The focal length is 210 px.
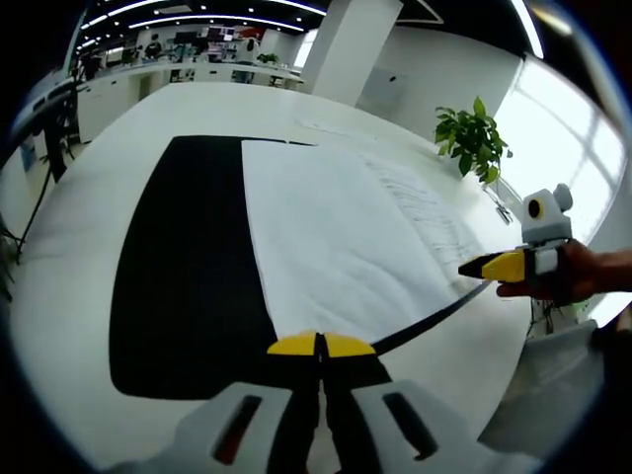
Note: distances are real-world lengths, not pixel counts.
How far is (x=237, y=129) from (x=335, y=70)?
2700 millimetres

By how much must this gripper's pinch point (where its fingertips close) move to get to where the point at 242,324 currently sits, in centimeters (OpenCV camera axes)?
(-5.1, -0.5, -0.1)

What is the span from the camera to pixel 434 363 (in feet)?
0.44

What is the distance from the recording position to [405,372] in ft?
0.40

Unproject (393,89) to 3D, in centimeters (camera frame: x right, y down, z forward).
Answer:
(115.3, -228.3, 247.1)

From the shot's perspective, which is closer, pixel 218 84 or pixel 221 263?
pixel 221 263

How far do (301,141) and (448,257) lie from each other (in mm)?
298

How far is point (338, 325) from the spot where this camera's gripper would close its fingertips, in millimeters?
20

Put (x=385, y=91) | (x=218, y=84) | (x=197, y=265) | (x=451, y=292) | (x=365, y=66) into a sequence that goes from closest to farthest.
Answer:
1. (x=197, y=265)
2. (x=451, y=292)
3. (x=218, y=84)
4. (x=365, y=66)
5. (x=385, y=91)

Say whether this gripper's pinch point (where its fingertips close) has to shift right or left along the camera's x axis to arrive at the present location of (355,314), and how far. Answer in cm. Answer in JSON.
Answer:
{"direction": "right", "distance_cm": 2.3}

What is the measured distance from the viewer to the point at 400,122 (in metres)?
2.60

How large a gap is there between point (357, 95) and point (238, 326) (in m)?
3.28

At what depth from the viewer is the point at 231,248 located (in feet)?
0.49

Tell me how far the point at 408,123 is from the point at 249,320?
3212 mm

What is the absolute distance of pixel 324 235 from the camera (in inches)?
7.40

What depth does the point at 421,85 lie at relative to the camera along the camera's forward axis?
2120 millimetres

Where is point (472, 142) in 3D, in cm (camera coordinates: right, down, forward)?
(63.0, -38.8, 61.6)

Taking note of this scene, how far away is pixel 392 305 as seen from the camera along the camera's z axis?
0.514 ft

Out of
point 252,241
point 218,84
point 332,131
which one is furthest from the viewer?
point 218,84

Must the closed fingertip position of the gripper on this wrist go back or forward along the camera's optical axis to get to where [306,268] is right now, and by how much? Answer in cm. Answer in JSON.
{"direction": "forward", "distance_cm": 4.2}

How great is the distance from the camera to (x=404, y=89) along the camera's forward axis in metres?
2.36

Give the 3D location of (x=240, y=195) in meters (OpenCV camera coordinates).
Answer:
(-0.078, -0.042, 0.194)

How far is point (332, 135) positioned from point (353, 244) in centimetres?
33.0

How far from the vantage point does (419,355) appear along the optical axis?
0.14 meters

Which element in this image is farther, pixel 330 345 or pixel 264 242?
pixel 264 242

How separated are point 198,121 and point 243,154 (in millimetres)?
163
